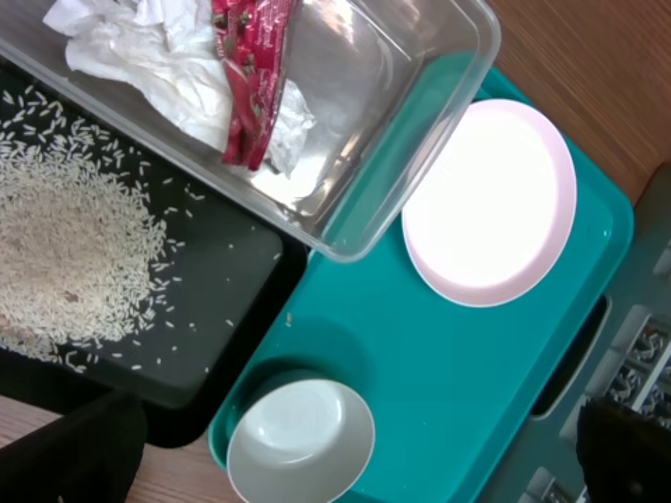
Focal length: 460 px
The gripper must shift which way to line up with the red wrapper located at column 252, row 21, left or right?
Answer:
left
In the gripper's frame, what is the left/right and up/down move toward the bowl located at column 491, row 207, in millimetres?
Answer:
right 119 mm, down 77 mm
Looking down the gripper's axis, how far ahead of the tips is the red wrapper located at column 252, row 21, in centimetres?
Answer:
roughly 25 cm
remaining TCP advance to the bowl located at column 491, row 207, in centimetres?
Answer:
roughly 33 cm
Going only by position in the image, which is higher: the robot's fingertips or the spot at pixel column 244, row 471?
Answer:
the robot's fingertips
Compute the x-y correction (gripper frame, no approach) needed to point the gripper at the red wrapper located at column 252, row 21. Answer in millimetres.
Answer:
left 70 mm, up 78 mm
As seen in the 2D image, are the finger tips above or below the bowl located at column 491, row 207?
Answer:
below
